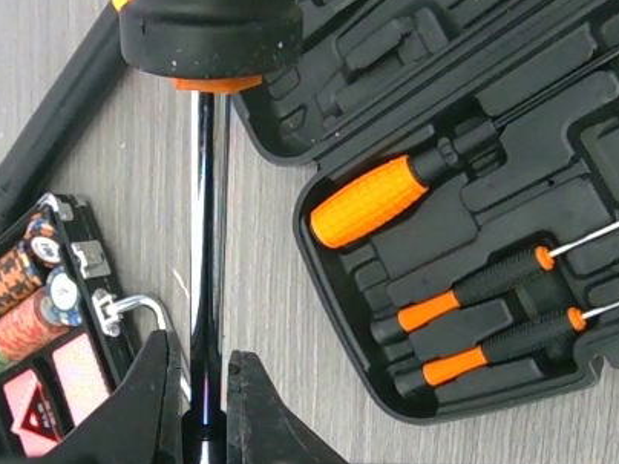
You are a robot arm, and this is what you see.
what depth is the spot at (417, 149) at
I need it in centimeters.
33.8 cm

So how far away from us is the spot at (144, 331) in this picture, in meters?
0.474 m

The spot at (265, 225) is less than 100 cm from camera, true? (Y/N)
Y

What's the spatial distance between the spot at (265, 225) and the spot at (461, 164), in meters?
0.137 m

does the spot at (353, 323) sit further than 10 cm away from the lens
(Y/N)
Y

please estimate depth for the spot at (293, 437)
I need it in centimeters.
8.9 cm

